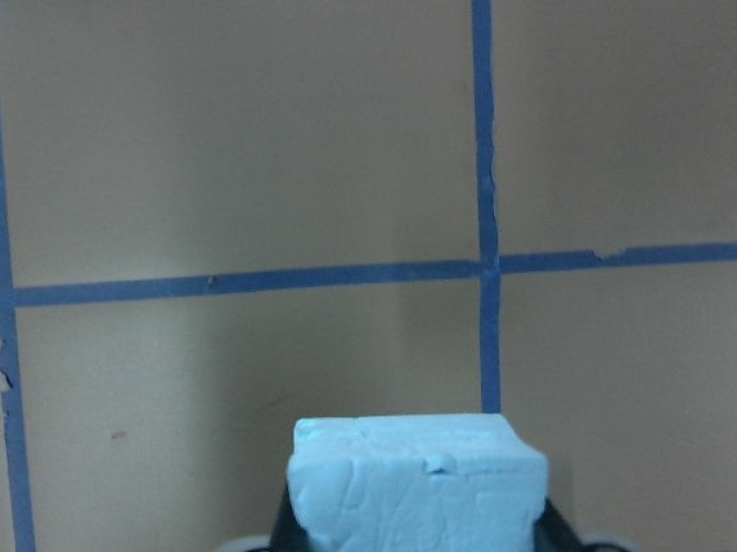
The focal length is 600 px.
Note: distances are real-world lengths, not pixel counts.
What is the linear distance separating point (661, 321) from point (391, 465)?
234 mm

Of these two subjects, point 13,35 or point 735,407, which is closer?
point 13,35

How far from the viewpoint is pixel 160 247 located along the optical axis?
29.4 centimetres

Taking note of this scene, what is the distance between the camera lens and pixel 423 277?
0.301 meters

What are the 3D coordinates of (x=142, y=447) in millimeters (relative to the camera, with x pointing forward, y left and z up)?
(298, 114, -86)

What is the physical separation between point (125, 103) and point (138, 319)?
106 mm

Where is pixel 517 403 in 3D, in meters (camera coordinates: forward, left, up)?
(0.307, -0.077, -0.066)

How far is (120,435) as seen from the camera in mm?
297

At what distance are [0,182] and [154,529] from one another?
189mm

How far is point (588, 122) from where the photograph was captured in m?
0.302

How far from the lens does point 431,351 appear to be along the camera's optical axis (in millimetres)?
303

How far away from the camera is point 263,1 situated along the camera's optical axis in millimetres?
292

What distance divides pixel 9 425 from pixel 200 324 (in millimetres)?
107

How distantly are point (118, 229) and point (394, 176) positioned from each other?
0.138m

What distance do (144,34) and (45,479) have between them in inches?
8.89

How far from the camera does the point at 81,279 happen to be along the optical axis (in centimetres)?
29.2

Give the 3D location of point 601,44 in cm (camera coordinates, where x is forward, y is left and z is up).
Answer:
(30.1, -11.6, 11.5)

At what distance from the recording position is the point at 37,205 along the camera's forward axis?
28.9 cm

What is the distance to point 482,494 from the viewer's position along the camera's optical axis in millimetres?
128

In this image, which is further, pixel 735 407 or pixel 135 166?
pixel 735 407
